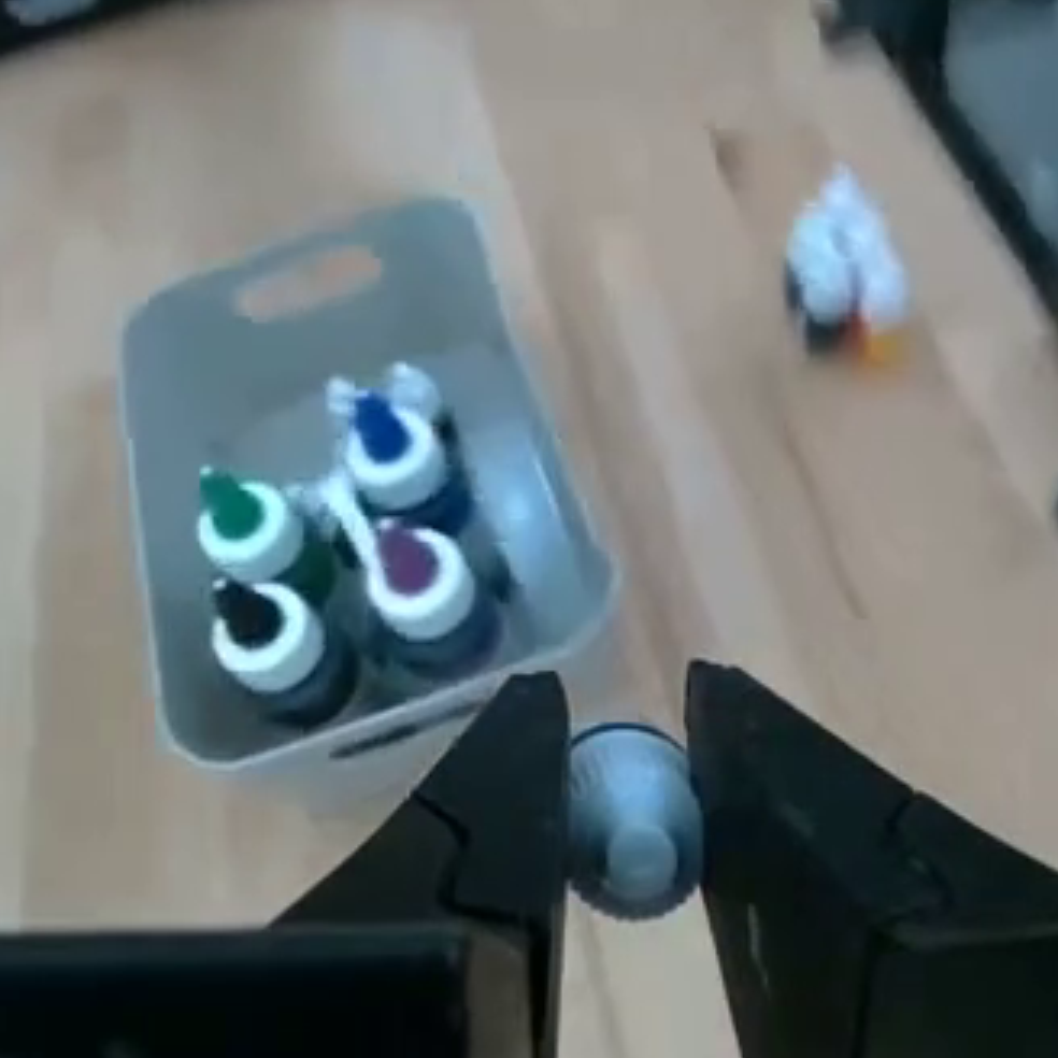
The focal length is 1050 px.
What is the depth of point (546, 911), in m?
0.063
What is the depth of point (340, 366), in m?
0.436
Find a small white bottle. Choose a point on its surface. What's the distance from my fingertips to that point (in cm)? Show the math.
Where the fingertips would meet: pixel (615, 696), depth ≈ 11.0 cm
Small white bottle: pixel (627, 820), depth ≈ 9.1 cm
Ahead = object depth - fingertip depth = 9.1 - 11.0 = -1.9 cm
Right of the fingertips ≈ -0.1 cm
Down from the fingertips ≈ 0.8 cm
Total distance = √(ahead² + right² + down²) = √((-1.9)² + (-0.1)² + 0.8²) = 2.1 cm
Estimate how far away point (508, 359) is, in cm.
43.3
